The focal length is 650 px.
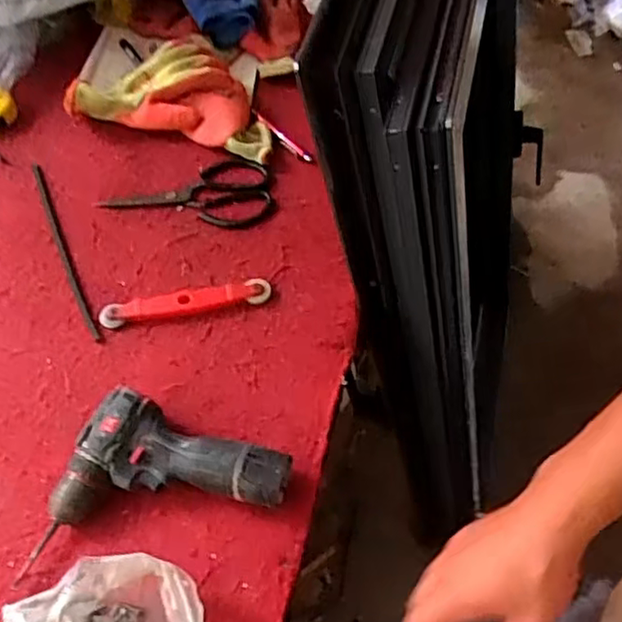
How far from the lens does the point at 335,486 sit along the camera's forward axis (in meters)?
1.654

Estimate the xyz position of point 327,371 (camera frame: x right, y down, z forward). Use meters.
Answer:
(0.018, 0.067, 0.721)

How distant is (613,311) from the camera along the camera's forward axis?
197.4cm

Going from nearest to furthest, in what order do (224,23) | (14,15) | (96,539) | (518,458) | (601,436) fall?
1. (601,436)
2. (96,539)
3. (14,15)
4. (224,23)
5. (518,458)

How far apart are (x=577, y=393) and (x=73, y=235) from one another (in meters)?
1.679

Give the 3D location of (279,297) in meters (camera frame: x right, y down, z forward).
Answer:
(-0.038, -0.016, 0.773)

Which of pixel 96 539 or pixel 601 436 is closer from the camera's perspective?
pixel 601 436

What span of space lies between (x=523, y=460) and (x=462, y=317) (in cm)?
134.3

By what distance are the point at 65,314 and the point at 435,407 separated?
54.7cm

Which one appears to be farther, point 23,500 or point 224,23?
point 224,23

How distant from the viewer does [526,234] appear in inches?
79.83

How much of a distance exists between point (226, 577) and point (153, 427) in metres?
0.156

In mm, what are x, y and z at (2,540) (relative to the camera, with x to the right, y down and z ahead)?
(-298, 222, 622)

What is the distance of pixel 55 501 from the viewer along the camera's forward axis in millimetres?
605

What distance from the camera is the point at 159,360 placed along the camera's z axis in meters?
0.727

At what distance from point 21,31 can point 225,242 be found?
542 mm

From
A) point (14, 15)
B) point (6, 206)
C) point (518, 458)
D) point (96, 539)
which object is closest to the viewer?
point (96, 539)

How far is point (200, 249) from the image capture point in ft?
2.710

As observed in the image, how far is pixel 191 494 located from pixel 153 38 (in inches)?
31.00

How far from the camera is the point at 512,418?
2008mm

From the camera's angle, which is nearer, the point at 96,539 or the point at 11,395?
the point at 96,539

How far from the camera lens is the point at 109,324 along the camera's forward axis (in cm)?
75.8

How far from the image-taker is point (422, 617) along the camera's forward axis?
50.6cm
